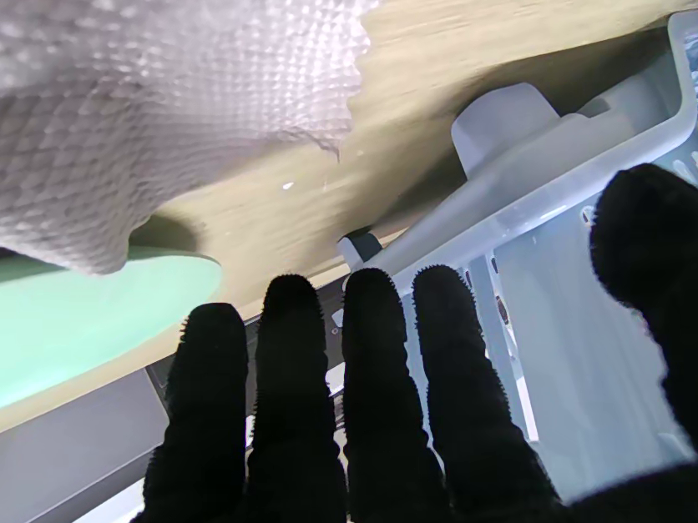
**Question:** Report the depth value at the spot at (502, 107). A rough figure will do. Tell me briefly.
**Answer:** Roughly 231 mm.

**Question:** Which is the closer of the two, the spot at (214, 203) or the spot at (161, 128)? Tell me briefly.
**Answer:** The spot at (161, 128) sits closer.

**Question:** please estimate depth for the spot at (76, 359)
A rough figure will do. Tell me briefly.
**Answer:** I'd say 302 mm.

**Question:** Can you tell how far the spot at (503, 118) is from the camera? A rough figure will do. Tell me briefly.
**Answer:** That's 230 mm.

**Question:** I want to know how far the spot at (161, 128) is from the spot at (76, 359). A rough figure will do. Tell me briefly.
**Answer:** It's about 235 mm.

**Question:** So how far away from us is the spot at (30, 401) in this picture? A rough figure will do. Tell me briefly.
**Answer:** 396 mm or so.

